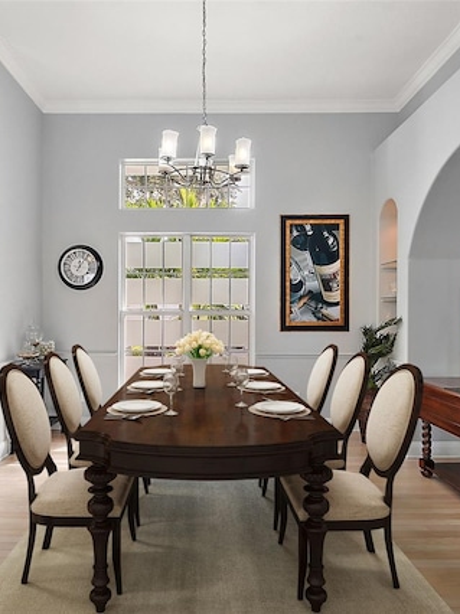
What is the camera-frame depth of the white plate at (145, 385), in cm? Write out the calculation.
Edges: (127, 386), (163, 386)
Real span parallel to the image plane ≈ 21.5 cm
Apparent span = 163 - 127 = 36 px
Focal length ≈ 530 px
Depth = focal length * real span / apparent span = 530 * 21.5 / 36 = 316.5 cm
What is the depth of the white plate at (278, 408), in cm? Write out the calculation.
Edges: (249, 406), (308, 409)
Real span parallel to the image plane ≈ 28.1 cm
Apparent span = sqrt((308 - 249)^2 + (409 - 406)^2) = 59 px
Depth = focal length * real span / apparent span = 530 * 28.1 / 59 = 252.4 cm
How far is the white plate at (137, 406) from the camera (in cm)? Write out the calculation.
Edges: (109, 409), (165, 406)
Real span parallel to the image plane ≈ 26.8 cm
Apparent span = sqrt((165 - 109)^2 + (409 - 406)^2) = 56 px
Depth = focal length * real span / apparent span = 530 * 26.8 / 56 = 253.6 cm
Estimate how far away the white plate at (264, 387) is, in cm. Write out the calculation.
Edges: (244, 385), (284, 388)
Real span parallel to the image plane ≈ 24.1 cm
Apparent span = sqrt((284 - 244)^2 + (388 - 385)^2) = 40 px
Depth = focal length * real span / apparent span = 530 * 24.1 / 40 = 319.3 cm
